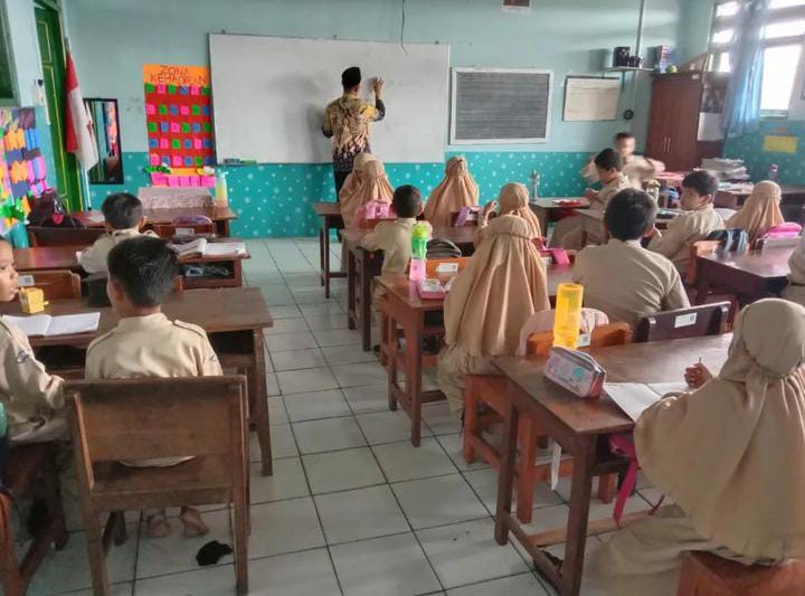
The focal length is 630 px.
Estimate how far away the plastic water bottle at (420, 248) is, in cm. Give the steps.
Edge pixels: (422, 222), (416, 283)
Real size ~ 28.2 cm
Size in pixels = sqrt((422 - 416)**2 + (283 - 222)**2) = 61 px
Depth = focal length * real size / size in pixels = 630 * 28.2 / 61 = 291.2 cm
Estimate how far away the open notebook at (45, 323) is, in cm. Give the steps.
Edge pixels: (6, 321), (99, 317)
Real size ~ 32.8 cm
Size in pixels = sqrt((99 - 6)**2 + (321 - 317)**2) = 93 px
Depth = focal length * real size / size in pixels = 630 * 32.8 / 93 = 222.2 cm
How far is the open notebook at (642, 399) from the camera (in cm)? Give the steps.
Edge pixels: (603, 390), (689, 390)
Real size ~ 23.9 cm
Size in pixels = 689 - 603 = 86 px
Depth = focal length * real size / size in pixels = 630 * 23.9 / 86 = 175.1 cm
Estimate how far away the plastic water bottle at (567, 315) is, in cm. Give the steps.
Edge pixels: (570, 282), (565, 348)
Real size ~ 21.5 cm
Size in pixels = sqrt((570 - 565)**2 + (348 - 282)**2) = 66 px
Depth = focal length * real size / size in pixels = 630 * 21.5 / 66 = 205.2 cm
